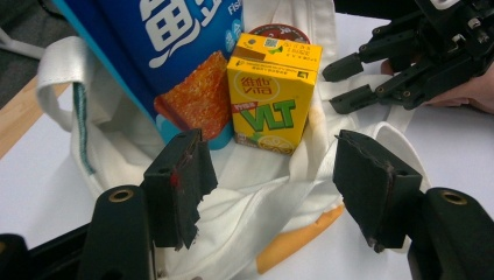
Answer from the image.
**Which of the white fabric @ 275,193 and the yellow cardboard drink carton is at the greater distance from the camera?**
the yellow cardboard drink carton

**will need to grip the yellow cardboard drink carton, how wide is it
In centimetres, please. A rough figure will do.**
approximately 6 centimeters

